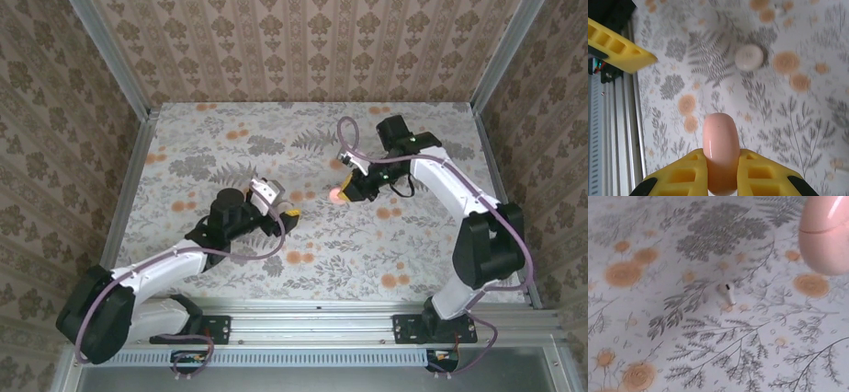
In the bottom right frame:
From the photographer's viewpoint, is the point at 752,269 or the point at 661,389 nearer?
the point at 661,389

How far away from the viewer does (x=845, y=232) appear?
0.502ft

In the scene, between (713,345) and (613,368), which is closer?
(613,368)

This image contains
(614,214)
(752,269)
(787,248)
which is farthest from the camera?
(614,214)

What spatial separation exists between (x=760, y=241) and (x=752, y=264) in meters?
0.053

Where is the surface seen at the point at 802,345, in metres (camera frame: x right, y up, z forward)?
(0.081, -0.049, 0.316)

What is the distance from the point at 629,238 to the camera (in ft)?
1.388

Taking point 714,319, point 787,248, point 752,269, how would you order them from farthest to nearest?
point 787,248, point 752,269, point 714,319

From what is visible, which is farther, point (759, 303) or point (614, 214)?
point (614, 214)

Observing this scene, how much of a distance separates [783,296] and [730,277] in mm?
65

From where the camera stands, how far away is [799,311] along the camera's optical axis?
34.8cm

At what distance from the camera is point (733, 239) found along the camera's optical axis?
0.436 meters

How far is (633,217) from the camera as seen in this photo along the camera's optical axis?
18.14 inches

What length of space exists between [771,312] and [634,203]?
287mm

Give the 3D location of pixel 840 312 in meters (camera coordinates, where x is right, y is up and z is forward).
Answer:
(0.129, -0.020, 0.352)

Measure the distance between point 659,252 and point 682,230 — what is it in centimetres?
5.8

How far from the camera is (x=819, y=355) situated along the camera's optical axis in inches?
12.14

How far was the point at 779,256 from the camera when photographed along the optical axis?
16.31 inches

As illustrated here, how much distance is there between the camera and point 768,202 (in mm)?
514

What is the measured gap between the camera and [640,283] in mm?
363

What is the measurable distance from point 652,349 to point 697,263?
0.448 ft

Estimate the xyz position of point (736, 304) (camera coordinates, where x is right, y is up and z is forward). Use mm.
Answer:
(19, -11, 349)

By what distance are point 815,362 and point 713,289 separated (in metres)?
0.132
